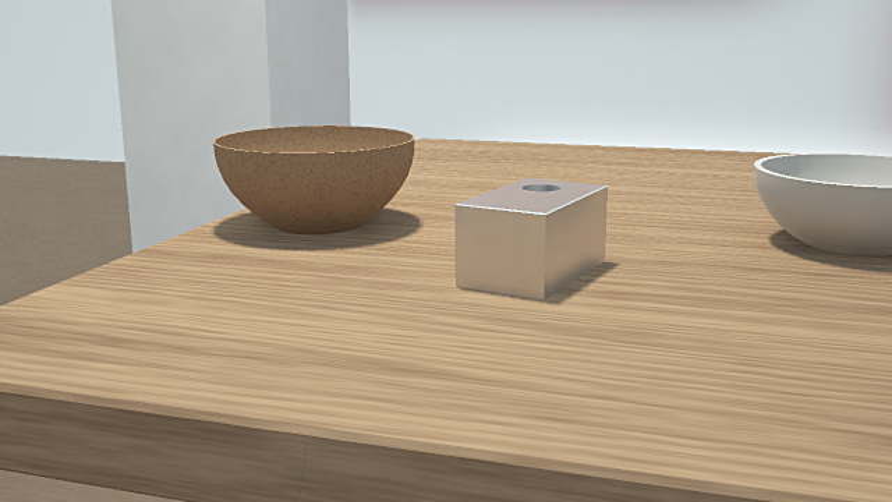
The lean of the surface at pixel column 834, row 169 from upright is 13°.
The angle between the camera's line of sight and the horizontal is 14°.
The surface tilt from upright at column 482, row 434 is 90°.
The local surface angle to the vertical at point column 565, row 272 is 0°.
